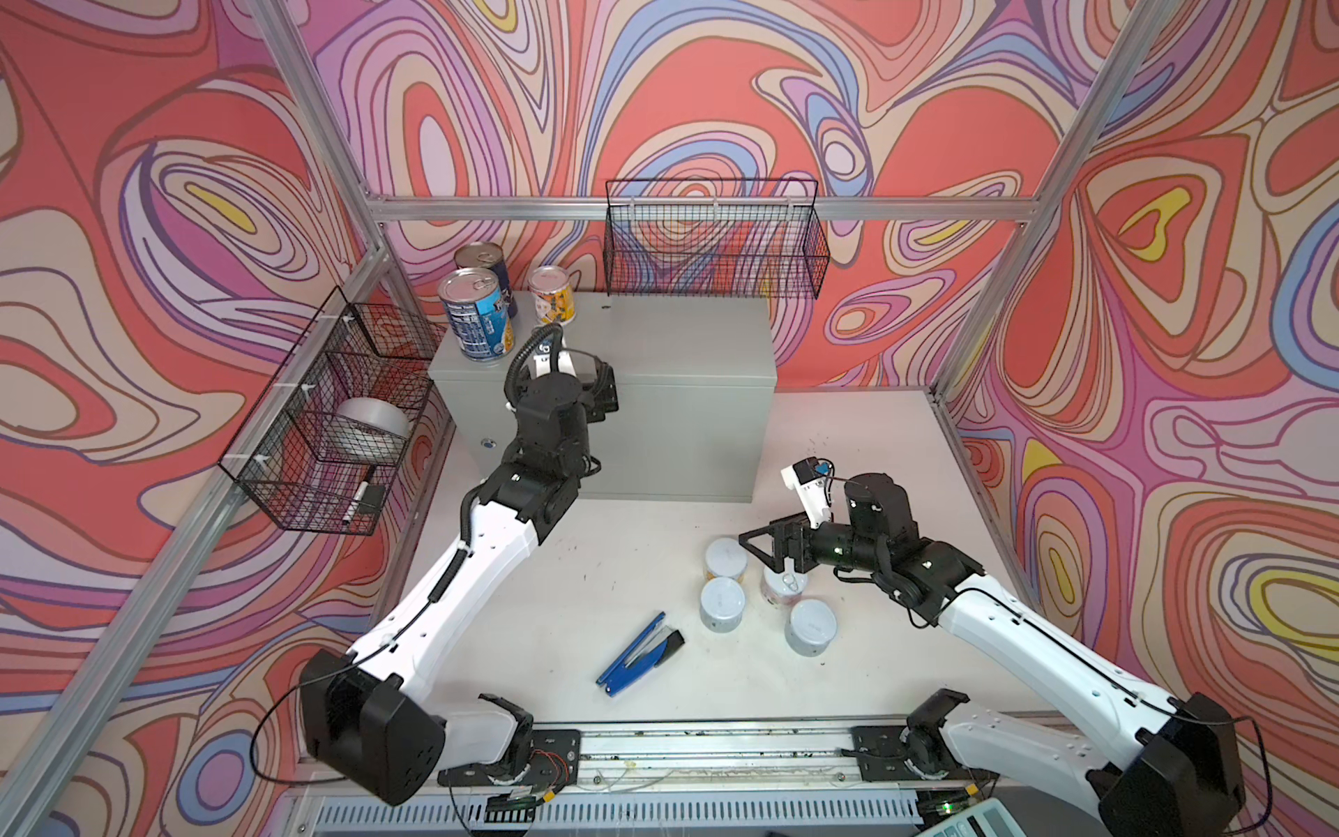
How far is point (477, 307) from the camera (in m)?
0.715
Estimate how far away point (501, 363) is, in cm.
79.7
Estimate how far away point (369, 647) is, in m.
0.415
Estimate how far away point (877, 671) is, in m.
0.833
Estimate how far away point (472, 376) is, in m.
0.790
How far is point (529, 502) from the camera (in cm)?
52.0
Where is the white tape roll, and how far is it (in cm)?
(369, 425), 72.9 cm
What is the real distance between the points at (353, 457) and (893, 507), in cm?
74.8
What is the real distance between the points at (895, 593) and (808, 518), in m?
0.144
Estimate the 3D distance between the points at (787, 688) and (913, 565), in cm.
36.7
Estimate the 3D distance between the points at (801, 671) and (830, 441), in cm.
51.3
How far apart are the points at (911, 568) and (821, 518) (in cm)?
14.4
